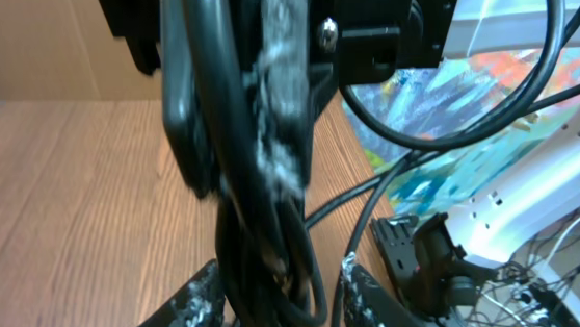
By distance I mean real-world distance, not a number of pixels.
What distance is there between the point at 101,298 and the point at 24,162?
337 millimetres

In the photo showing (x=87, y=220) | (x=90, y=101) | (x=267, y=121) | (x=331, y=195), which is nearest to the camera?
(x=267, y=121)

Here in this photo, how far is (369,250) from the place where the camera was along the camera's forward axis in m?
0.557

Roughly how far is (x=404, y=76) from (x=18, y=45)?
88.2 cm

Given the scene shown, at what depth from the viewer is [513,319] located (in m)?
1.373

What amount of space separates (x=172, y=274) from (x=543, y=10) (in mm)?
502

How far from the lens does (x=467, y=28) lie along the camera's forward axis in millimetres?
182

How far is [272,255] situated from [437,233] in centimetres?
38.1

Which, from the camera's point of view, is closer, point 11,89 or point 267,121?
point 267,121

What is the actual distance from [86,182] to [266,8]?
0.657 m

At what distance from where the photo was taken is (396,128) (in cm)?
101.4

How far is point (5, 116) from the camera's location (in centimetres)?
70.7

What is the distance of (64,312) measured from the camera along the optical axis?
43.8cm

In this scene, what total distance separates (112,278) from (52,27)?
51.8 centimetres

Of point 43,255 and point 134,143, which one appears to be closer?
point 43,255

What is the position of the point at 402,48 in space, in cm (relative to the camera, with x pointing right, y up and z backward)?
(3.9, 4.0, -11.7)

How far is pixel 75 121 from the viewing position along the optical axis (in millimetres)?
717

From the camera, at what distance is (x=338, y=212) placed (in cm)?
60.9

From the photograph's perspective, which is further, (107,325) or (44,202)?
(44,202)

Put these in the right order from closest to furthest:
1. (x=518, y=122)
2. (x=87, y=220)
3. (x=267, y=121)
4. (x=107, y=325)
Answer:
(x=267, y=121) → (x=107, y=325) → (x=87, y=220) → (x=518, y=122)

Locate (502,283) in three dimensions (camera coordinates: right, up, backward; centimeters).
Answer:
(92.6, -52.3, -146.6)

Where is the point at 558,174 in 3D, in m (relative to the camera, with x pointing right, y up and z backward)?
(0.238, -0.010, -0.296)

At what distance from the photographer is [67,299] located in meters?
0.450
